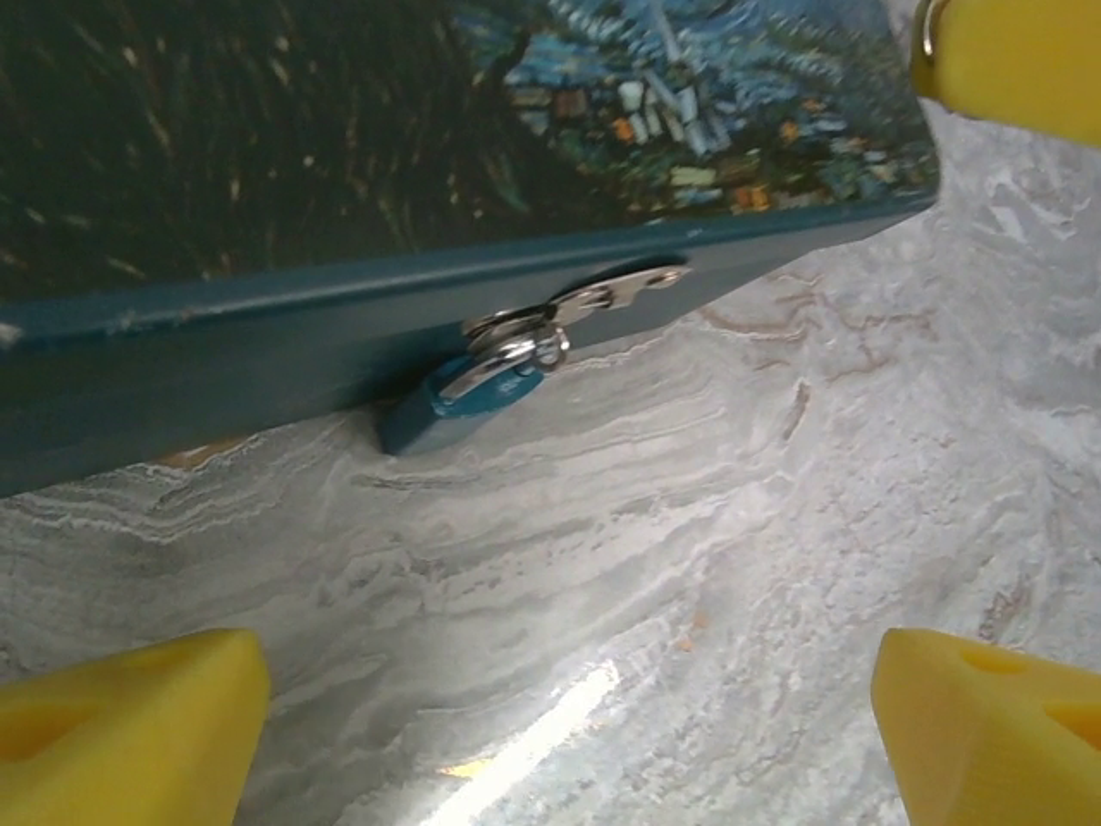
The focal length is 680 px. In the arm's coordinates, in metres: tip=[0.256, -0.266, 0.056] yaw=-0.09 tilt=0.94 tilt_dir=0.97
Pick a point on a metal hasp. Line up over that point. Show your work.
Metal hasp: pixel (606, 293)
Going straight down, the gripper lands at: (438, 662)
Offset right in the image ≈ -0.007 m (measured in the arm's xy plane; from this camera angle, the point appears right of the landing spot)
Offset up in the image ≈ 0.047 m
Image right, in the arm's axes = (cos(yaw), sin(yaw)) = (cos(-0.09), sin(-0.09)) = (0.996, -0.090)
Image up, in the arm's axes = (-sin(yaw), cos(yaw)) = (0.090, 0.996)
Move = offset right × image right + offset up × image up = -0.007 × (0.996, -0.090) + 0.047 × (0.090, 0.996) = (-0.003, 0.047) m
Goal = tip + move = (0.256, -0.266) + (-0.003, 0.047) = (0.253, -0.219) m
Distance to move = √((-0.003)² + 0.047²) = 0.047 m
Already lined up (within 0.02 m)? 0.047 ≥ 0.02, so no
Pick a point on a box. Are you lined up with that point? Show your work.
Box: pixel (258, 326)
Going straight down, the gripper lands at: (438, 662)
Offset right in the image ≈ -0.049 m
Offset up in the image ≈ 0.028 m
Image right, in the arm's axes = (cos(yaw), sin(yaw)) = (cos(-0.09), sin(-0.09)) = (0.996, -0.090)
Image up, in the arm's axes = (-sin(yaw), cos(yaw)) = (0.090, 0.996)
Move = offset right × image right + offset up × image up = -0.049 × (0.996, -0.090) + 0.028 × (0.090, 0.996) = (-0.046, 0.032) m
Goal = tip + move = (0.256, -0.266) + (-0.046, 0.032) = (0.210, -0.234) m
Distance to move = √((-0.046)² + 0.032²) = 0.056 m
Lined up (within 0.02 m)? 0.056 ≥ 0.02, so no
